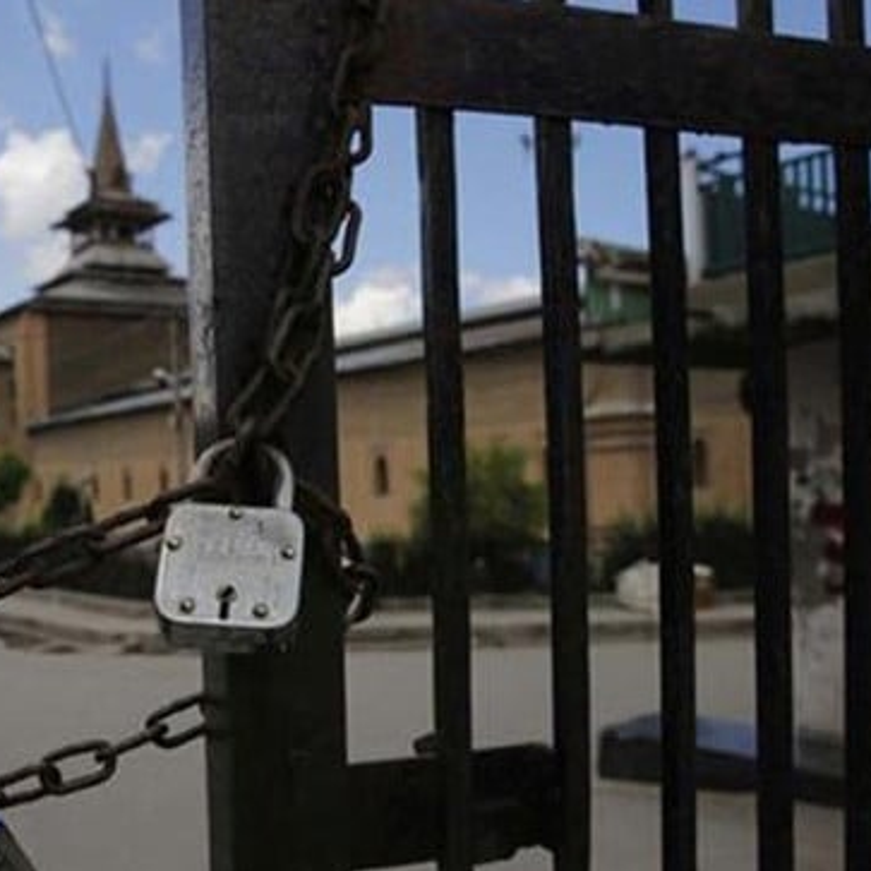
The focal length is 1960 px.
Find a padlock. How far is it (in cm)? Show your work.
Pixel: (231, 567)
Endpoints: (207, 649), (267, 447)
Span in pixels = sqrt((267 - 207)^2 + (649 - 447)^2) = 211 px
Physical span: about 10.1 cm
Distance from the camera = focal length * physical span / span in pixels = 1960 * 10.1 / 211 = 93.8 cm
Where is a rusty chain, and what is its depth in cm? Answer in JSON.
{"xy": [94, 757], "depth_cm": 94.7}
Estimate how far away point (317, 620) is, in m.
0.948
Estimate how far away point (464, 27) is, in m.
0.957
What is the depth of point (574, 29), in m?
0.962
